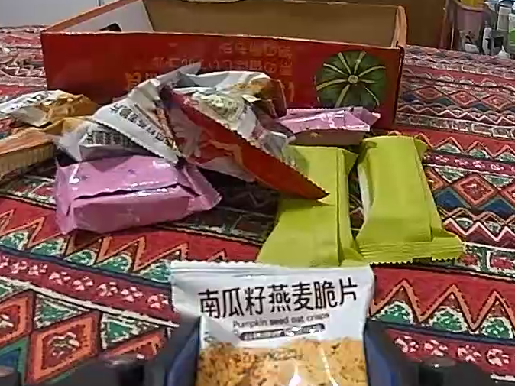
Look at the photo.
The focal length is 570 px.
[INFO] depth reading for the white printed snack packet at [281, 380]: 5.3 inches
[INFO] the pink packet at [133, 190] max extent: 3.5 inches
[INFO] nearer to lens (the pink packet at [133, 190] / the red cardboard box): the pink packet
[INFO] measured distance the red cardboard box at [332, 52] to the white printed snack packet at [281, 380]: 13.7 inches
